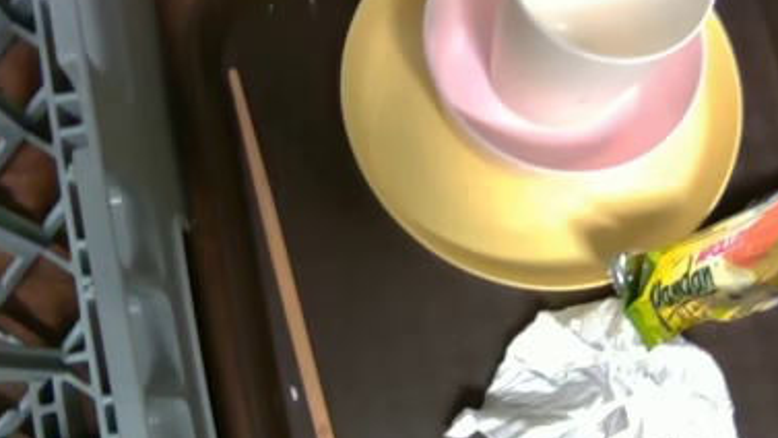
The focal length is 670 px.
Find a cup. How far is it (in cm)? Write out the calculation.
Pixel: (605, 5)
Edge pixels: (496, 24), (702, 24)
Span in pixels = 702 − 496 = 206 px
Actual span ≈ 7.3 cm
Distance = focal length × actual span / span in pixels = 670 × 7.3 / 206 = 23.7 cm
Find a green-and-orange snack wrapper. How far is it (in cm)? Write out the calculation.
Pixel: (735, 271)
Edge pixels: (716, 225), (758, 310)
Span in pixels = √((758 − 716)² + (310 − 225)²) = 95 px
Actual span ≈ 4.2 cm
Distance = focal length × actual span / span in pixels = 670 × 4.2 / 95 = 29.6 cm
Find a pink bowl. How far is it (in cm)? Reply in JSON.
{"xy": [616, 139], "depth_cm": 28.3}
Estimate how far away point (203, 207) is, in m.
0.30
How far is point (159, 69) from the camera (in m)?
0.30
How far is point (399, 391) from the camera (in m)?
0.30
